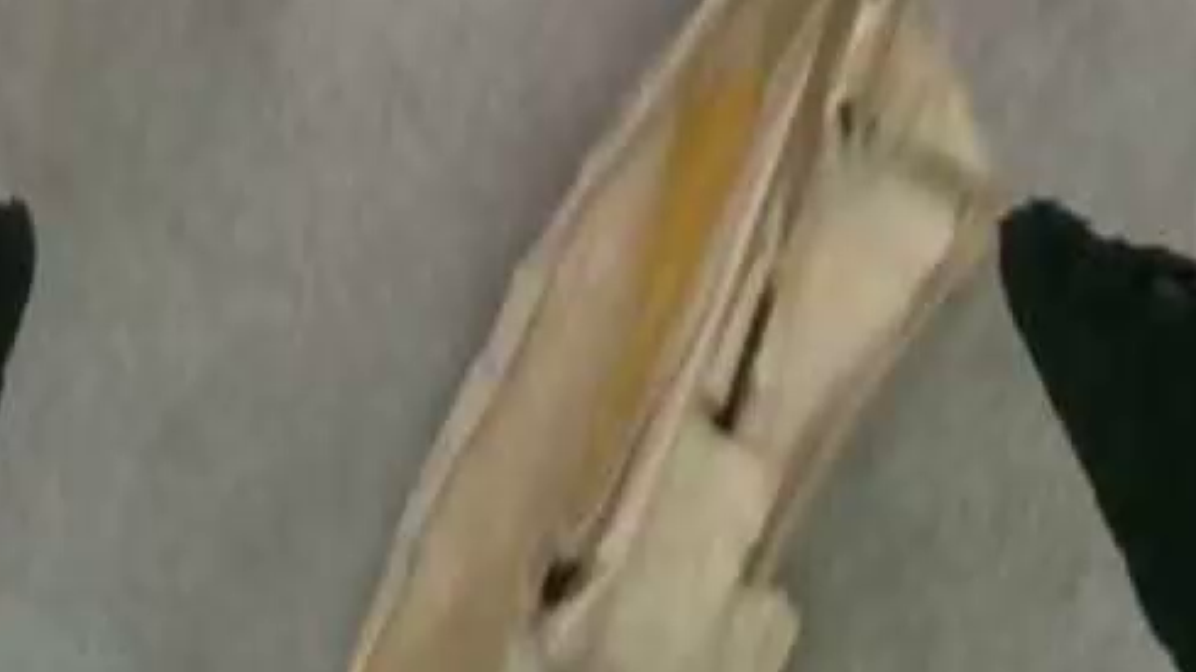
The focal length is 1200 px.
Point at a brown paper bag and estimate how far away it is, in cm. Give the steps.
Location: (575, 639)
Endpoints: (506, 300), (829, 457)
Size in the image = √((829 − 506)² + (457 − 300)²) = 359 px
Real size ≈ 7.7 cm
Depth = focal length × real size / size in the image = 1200 × 7.7 / 359 = 25.7 cm
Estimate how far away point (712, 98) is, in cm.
26.0
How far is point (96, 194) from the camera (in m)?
0.316
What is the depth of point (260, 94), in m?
0.314
